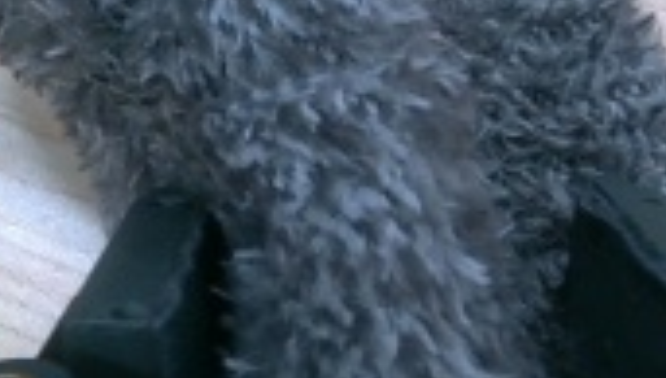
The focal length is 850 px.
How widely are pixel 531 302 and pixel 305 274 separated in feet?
0.091

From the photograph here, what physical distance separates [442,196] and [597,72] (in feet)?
0.101

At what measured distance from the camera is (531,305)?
0.088 metres

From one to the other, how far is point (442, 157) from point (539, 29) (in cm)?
2.7

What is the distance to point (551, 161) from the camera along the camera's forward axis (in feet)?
0.302

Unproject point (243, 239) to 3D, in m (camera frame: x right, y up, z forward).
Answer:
(-0.008, -0.005, 0.078)

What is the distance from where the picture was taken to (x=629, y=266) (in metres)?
0.078

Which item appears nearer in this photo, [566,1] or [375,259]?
[375,259]

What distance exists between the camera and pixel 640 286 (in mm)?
76

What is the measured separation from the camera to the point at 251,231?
0.077m

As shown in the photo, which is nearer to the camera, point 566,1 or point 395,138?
point 395,138

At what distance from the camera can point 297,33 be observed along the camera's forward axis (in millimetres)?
76

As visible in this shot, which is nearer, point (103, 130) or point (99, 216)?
point (103, 130)

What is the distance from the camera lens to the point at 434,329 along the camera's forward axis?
2.81 inches

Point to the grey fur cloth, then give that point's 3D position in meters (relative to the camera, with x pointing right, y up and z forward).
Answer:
[344,118], at (0.001, 0.006, 0.075)

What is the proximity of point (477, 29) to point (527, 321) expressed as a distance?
0.105 ft

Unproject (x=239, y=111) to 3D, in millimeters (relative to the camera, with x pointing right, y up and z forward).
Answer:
(-8, 7, 75)

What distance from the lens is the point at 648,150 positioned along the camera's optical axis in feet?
0.306
